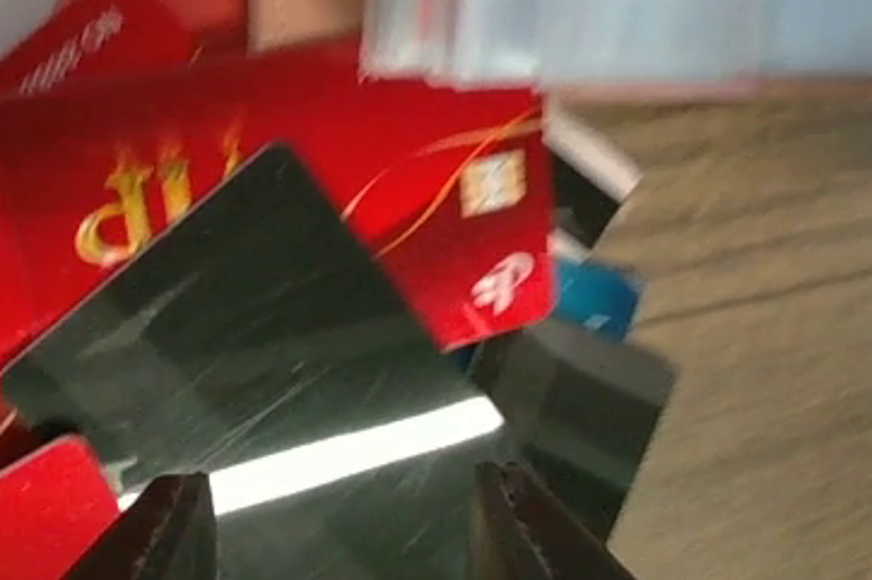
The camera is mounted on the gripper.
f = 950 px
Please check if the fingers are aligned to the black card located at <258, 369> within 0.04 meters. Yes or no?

yes

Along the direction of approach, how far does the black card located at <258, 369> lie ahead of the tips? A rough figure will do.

0.05 meters

